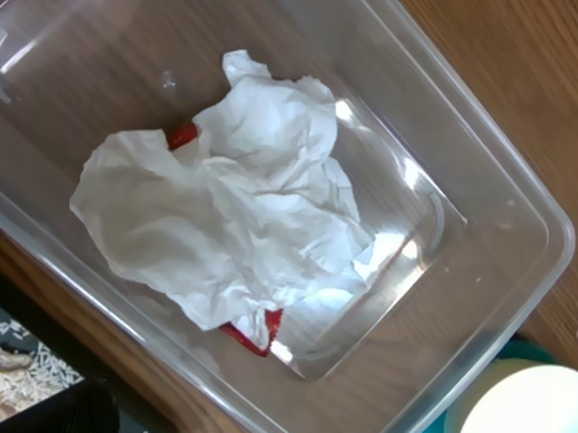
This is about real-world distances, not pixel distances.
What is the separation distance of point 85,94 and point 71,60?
0.065 ft

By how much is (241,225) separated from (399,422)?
0.437ft

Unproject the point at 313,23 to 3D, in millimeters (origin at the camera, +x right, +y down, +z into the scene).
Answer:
(16, -119, 312)

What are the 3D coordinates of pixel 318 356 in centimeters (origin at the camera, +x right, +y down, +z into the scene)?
(2.0, 9.5, 33.6)

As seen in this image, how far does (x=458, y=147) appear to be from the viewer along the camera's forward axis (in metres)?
0.275

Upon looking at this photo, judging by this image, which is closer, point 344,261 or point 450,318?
point 344,261

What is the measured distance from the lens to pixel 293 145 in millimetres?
282

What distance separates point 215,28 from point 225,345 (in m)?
0.193

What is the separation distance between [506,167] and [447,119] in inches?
1.58

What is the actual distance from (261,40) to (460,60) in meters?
0.134

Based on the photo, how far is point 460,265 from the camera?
0.344 metres

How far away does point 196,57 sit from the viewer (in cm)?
31.2

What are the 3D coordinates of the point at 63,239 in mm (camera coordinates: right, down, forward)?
(-110, 12, 263)

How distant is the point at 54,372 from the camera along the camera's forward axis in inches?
12.35

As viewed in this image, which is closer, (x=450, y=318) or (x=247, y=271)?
(x=247, y=271)

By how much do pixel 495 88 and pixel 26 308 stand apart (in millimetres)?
331

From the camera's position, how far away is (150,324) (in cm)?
24.1

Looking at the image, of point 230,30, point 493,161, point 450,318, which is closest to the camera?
point 493,161

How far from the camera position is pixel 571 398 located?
30.9 centimetres

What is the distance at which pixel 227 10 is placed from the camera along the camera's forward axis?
0.312 m

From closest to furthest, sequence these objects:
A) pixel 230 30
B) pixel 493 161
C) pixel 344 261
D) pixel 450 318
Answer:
pixel 493 161, pixel 344 261, pixel 230 30, pixel 450 318

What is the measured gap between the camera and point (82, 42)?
0.998 feet
